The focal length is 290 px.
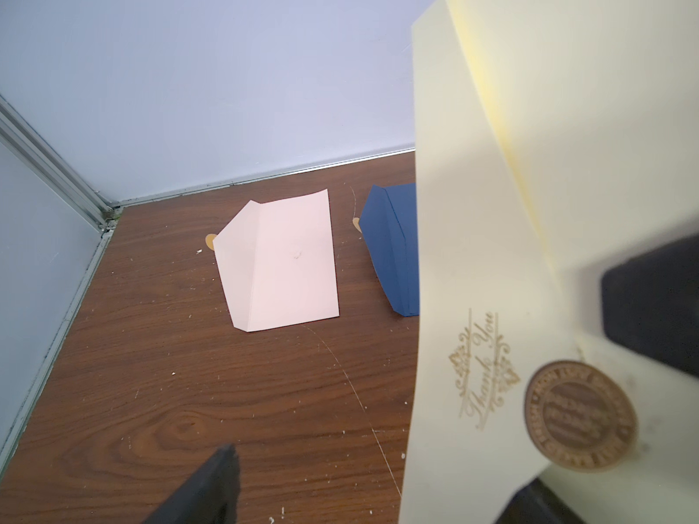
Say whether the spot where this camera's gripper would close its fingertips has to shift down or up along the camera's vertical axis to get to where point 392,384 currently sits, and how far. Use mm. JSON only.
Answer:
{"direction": "down", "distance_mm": 58}

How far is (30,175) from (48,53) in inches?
6.30

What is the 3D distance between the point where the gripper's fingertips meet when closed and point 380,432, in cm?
19.5

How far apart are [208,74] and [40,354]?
0.42m

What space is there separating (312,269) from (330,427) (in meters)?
0.18

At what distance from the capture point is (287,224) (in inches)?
17.74

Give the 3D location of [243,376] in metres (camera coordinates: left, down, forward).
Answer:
(0.113, 0.117, 0.313)

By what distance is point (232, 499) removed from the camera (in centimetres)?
8.3

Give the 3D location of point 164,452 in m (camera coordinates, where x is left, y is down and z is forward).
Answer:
(0.178, 0.172, 0.278)

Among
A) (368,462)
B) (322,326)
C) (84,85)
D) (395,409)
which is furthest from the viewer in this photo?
(84,85)

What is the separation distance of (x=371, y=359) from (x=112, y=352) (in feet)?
1.03

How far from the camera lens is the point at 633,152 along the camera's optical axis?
60 millimetres

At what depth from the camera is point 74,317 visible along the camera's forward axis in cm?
42.2

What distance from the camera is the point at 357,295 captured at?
0.35 meters

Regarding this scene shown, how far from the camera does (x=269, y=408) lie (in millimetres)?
289

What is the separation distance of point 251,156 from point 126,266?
0.25m

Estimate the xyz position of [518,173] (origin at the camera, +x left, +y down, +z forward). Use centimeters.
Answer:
(-4.6, -2.2, 7.9)

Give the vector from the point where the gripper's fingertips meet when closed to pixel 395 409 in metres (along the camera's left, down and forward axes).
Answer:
(-0.041, 0.076, 0.181)

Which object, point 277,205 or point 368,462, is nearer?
point 368,462

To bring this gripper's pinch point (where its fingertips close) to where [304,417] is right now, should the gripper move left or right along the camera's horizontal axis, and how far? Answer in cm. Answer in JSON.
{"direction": "left", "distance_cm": 4.7}

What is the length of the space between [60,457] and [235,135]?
1.466ft

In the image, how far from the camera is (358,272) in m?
0.38

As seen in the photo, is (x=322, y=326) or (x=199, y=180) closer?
(x=322, y=326)

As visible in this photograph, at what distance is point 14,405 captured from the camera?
333mm

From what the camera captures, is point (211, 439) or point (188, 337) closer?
point (211, 439)

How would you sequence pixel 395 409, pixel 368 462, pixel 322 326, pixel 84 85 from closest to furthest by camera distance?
pixel 368 462 → pixel 395 409 → pixel 322 326 → pixel 84 85

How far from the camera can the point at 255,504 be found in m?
0.24
